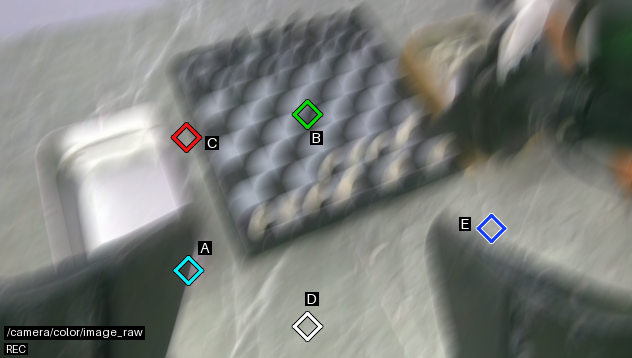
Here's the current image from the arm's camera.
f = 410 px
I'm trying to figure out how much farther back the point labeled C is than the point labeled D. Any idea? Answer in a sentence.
The point labeled C is farther by 0.091 metres.
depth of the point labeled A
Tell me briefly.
Maybe 0.145 metres.
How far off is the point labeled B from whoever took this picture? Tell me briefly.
0.499 metres.
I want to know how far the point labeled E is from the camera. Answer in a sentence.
I'd estimate 0.462 metres.
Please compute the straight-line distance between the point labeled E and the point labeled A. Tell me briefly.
approx 0.403 metres
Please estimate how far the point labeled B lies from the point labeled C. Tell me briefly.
Close to 0.149 metres.
